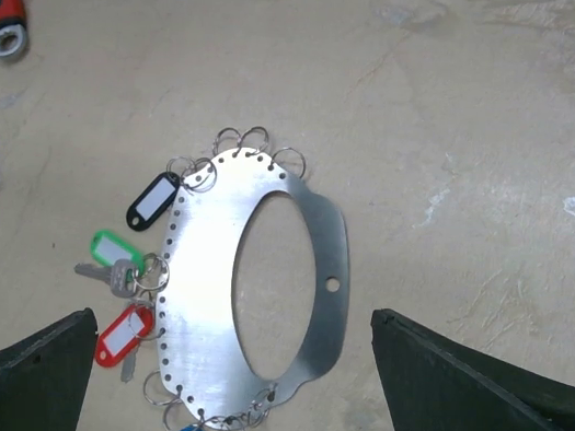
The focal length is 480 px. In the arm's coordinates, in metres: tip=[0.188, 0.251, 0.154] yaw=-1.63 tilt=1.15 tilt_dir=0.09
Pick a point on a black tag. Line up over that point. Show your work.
Black tag: pixel (154, 199)
Where the gripper would land: (311, 349)
Gap right in the picture ≈ -0.101 m
Gap up in the picture ≈ 0.102 m
Picture right, in the arm's axes = (cos(yaw), sin(yaw)) = (cos(-1.63), sin(-1.63)) = (-0.059, -0.998)
Picture up, in the arm's axes = (-sin(yaw), cos(yaw)) = (0.998, -0.059)
Move = gap right × picture right + gap up × picture up = -0.101 × (-0.059, -0.998) + 0.102 × (0.998, -0.059) = (0.108, 0.095) m
New position = tip + move = (0.188, 0.251) + (0.108, 0.095) = (0.296, 0.346) m
Distance to move = √(0.108² + 0.095²) = 0.144 m
Lined up already (within 0.02 m)? 0.144 ≥ 0.02, so no
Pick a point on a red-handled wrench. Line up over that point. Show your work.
Red-handled wrench: pixel (10, 28)
Where the gripper would land: (311, 349)
Gap right in the picture ≈ -0.240 m
Gap up in the picture ≈ 0.271 m
Picture right, in the arm's axes = (cos(yaw), sin(yaw)) = (cos(-1.63), sin(-1.63)) = (-0.059, -0.998)
Picture up, in the arm's axes = (-sin(yaw), cos(yaw)) = (0.998, -0.059)
Move = gap right × picture right + gap up × picture up = -0.240 × (-0.059, -0.998) + 0.271 × (0.998, -0.059) = (0.285, 0.224) m
New position = tip + move = (0.188, 0.251) + (0.285, 0.224) = (0.473, 0.475) m
Distance to move = √(0.285² + 0.224²) = 0.362 m
Lined up already (within 0.02 m)? 0.362 ≥ 0.02, so no
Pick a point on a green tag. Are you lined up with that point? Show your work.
Green tag: pixel (110, 248)
Where the gripper would land: (311, 349)
Gap right in the picture ≈ -0.135 m
Gap up in the picture ≈ 0.070 m
Picture right, in the arm's axes = (cos(yaw), sin(yaw)) = (cos(-1.63), sin(-1.63)) = (-0.059, -0.998)
Picture up, in the arm's axes = (-sin(yaw), cos(yaw)) = (0.998, -0.059)
Move = gap right × picture right + gap up × picture up = -0.135 × (-0.059, -0.998) + 0.070 × (0.998, -0.059) = (0.078, 0.131) m
New position = tip + move = (0.188, 0.251) + (0.078, 0.131) = (0.266, 0.382) m
Distance to move = √(0.078² + 0.131²) = 0.152 m
Lined up (within 0.02 m)? 0.152 ≥ 0.02, so no
